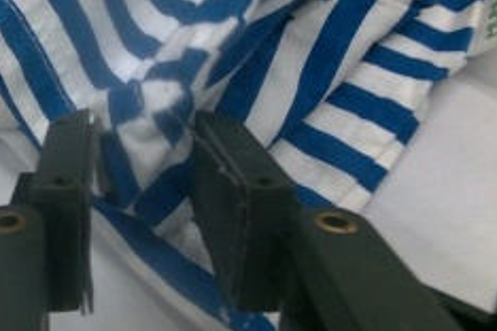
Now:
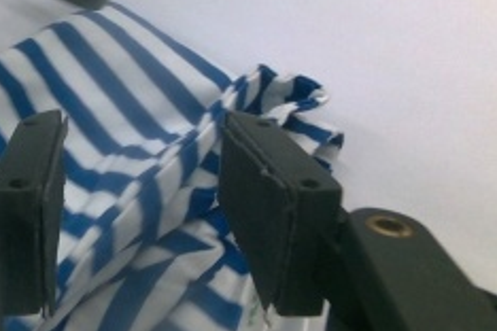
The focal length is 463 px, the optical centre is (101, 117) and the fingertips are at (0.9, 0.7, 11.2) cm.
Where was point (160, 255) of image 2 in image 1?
out of view
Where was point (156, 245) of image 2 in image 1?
out of view
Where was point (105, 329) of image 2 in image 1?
[323, 41]
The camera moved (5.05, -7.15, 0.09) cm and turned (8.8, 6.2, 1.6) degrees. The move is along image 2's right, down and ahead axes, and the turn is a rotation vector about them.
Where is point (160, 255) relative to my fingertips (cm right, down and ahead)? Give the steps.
Same point in image 1: out of view, so can't triangulate
Depth: about 15.9 cm
Right of the camera = (x - centre x) * depth / focal length = (160 - 101) * 15.9 / 463 = 2.0 cm
Down from the camera = (y - centre y) * depth / focal length = (255 - 117) * 15.9 / 463 = 4.7 cm
Offset = (right, down, depth) - fingertips = (2.0, 4.7, 15.9) - (0.9, 0.7, 11.2) = (1.1, 4.0, 4.7) cm
Would the fingertips close on that exact spot? no
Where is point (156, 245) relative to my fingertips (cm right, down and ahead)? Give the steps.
Same point in image 1: out of view, so can't triangulate
Depth: about 16.2 cm
Right of the camera = (x - centre x) * depth / focal length = (156 - 101) * 16.2 / 463 = 1.9 cm
Down from the camera = (y - centre y) * depth / focal length = (245 - 117) * 16.2 / 463 = 4.5 cm
Offset = (right, down, depth) - fingertips = (1.9, 4.5, 16.2) - (0.9, 0.7, 11.2) = (1.0, 3.8, 5.0) cm
Would the fingertips close on that exact spot? no
